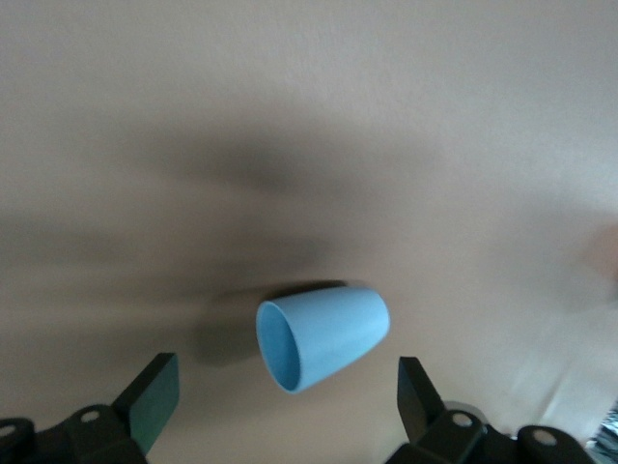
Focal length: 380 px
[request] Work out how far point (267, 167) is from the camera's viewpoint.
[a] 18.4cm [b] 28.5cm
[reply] b
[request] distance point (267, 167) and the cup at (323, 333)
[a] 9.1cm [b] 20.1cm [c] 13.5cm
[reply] c
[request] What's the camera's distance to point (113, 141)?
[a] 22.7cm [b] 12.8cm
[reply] a
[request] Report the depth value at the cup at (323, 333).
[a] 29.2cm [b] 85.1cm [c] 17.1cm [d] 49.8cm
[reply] a
